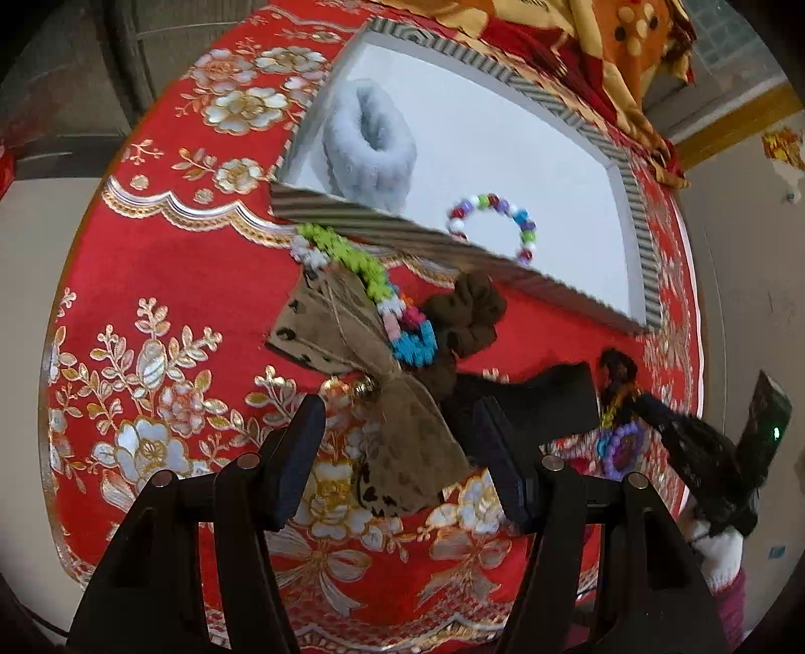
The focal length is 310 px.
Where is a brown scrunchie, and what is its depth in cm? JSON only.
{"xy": [462, 316], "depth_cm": 15.0}
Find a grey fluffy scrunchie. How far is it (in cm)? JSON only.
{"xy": [376, 153], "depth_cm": 13.0}
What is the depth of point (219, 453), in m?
0.132
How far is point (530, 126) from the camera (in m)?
0.248
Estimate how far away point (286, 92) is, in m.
0.173
